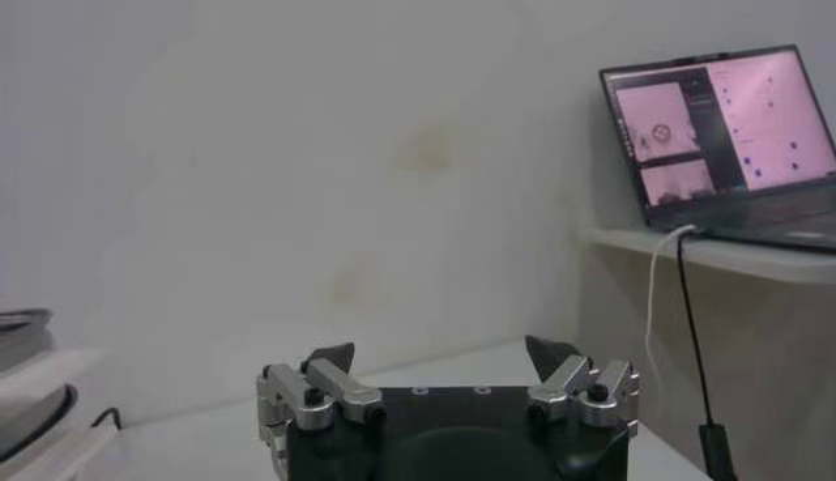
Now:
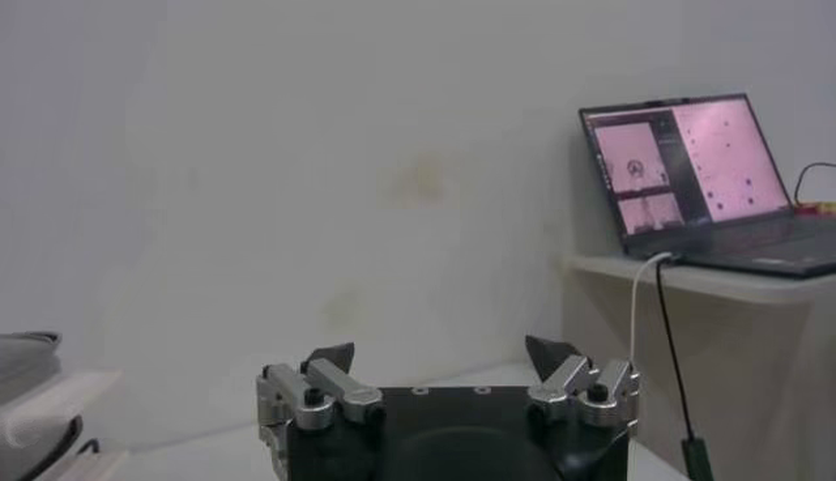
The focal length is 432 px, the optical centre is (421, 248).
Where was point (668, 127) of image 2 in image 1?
[701, 86]
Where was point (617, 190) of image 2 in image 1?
[640, 157]
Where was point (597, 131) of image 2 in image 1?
[619, 93]
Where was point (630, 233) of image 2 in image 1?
[653, 204]
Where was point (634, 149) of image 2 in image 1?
[660, 112]
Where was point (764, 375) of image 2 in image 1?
[802, 356]
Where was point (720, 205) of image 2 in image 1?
[758, 172]
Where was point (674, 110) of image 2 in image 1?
[709, 67]
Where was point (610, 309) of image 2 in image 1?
[631, 284]
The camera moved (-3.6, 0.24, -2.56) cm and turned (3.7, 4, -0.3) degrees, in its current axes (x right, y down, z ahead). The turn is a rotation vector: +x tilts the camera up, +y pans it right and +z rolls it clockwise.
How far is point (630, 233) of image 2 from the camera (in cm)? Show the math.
Match in image 1: (653, 204)
Lens distortion: small
Corrected for the turn = (653, 204) rotated by (-3.7, -4, 0.3) degrees = (615, 234)
Disparity in x = 615 − 630 = -15 px
Pixels from centre = 615 − 421 = 194 px
Depth = (focal length × move right − pixels from centre × move ahead) / disparity = (432 × (-3.6) − 194 × (-2.56)) / (-15) = (-1555.2 − (-496.64)) / (-15) = -1058.56 / (-15) = 70.6 cm
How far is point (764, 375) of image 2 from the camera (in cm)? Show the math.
Match in image 1: (802, 356)
Lens distortion: small
Corrected for the turn = (802, 356) rotated by (-3.7, -4, 0.3) degrees = (757, 381)
Disparity in x = 757 − 764 = -7 px, too small to triangulate
Depth by eye ≈ 93.5 cm
